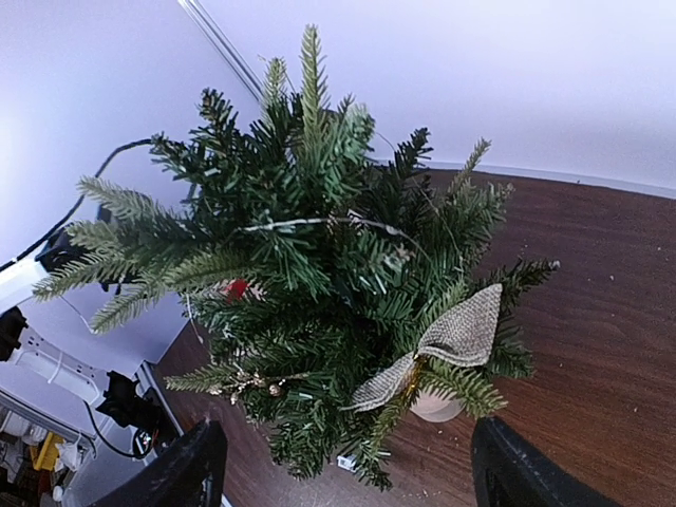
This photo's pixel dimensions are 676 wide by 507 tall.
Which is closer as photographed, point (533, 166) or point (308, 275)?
point (308, 275)

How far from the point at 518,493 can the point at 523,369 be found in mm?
112

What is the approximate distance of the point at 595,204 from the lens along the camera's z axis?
44.5cm

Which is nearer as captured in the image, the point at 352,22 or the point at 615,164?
the point at 615,164

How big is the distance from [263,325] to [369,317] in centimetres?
7.9

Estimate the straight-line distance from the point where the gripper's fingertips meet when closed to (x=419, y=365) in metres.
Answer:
0.101

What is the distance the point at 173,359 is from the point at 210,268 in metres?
0.717

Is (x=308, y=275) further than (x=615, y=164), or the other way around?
(x=615, y=164)

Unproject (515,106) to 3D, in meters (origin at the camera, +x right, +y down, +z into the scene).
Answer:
(0.272, -0.229, 0.489)

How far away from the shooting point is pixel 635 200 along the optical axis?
0.407 meters

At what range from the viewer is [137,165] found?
0.706 meters

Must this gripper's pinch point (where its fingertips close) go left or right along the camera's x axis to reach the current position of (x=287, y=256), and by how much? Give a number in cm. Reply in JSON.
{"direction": "left", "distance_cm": 2.8}

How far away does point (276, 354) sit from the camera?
25.0 cm

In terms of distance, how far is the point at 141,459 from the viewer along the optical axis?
1.889ft

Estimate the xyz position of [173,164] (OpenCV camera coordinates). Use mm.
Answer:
(-77, -40, 148)

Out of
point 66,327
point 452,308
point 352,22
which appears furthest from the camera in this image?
point 66,327

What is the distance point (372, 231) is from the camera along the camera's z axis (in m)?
0.160

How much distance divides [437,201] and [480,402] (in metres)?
0.153

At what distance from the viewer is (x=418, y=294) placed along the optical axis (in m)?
0.225

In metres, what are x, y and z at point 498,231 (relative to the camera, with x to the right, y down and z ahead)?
(0.237, -0.030, 0.514)

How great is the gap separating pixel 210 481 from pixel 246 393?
0.173 m

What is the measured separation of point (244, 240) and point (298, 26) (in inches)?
24.60

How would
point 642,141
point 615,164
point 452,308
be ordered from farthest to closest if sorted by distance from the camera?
point 615,164
point 642,141
point 452,308

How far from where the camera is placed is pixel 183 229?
0.548 feet

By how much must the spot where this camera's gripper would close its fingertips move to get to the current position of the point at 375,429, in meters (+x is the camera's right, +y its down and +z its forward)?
(0.017, 0.046, 0.094)

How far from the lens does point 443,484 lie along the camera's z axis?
0.333 meters

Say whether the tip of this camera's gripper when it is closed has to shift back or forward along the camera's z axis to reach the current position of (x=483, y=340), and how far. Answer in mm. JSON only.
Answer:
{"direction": "forward", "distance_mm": 58}
